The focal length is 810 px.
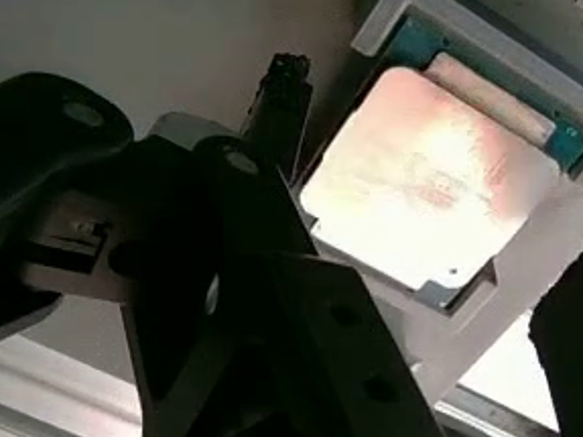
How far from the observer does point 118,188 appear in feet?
0.336

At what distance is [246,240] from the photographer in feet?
0.324

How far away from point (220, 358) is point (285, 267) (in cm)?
1.5

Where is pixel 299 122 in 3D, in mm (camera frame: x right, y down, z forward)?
(2, -16, 136)

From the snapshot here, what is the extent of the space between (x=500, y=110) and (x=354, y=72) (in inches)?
1.24

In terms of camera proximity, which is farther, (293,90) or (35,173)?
(293,90)

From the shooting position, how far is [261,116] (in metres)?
0.134

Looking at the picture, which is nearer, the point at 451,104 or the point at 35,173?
the point at 35,173

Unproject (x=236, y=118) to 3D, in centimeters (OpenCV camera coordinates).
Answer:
(-1.1, -2.1, 17.7)

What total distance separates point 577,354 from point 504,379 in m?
0.093

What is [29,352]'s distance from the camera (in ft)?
0.752

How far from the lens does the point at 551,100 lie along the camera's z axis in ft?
0.503

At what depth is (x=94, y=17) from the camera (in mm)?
168

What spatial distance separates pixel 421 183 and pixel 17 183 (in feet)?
0.295

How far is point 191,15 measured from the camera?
0.165 m

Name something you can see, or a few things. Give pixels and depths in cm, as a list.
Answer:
- cpu (425, 175): 16.1 cm

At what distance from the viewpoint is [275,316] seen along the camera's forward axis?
0.286 ft

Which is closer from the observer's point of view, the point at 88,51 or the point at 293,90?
the point at 293,90
